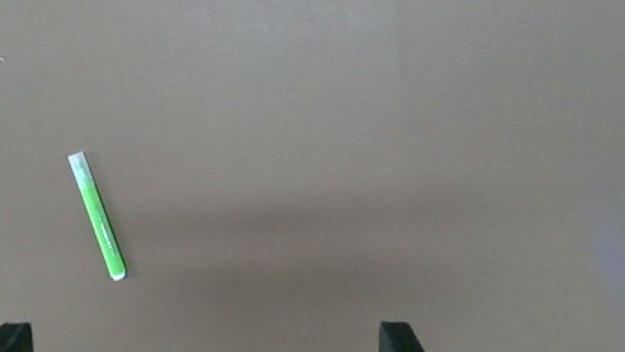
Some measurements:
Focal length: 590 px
Q1. Am I to the right of the green pen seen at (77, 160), meaning I should slide left?
A: Yes B: No
A1. A: Yes

Q2. How far to go forward till I'm level with the green pen?
A: 0.408 m B: 0.807 m
A2. A: 0.408 m

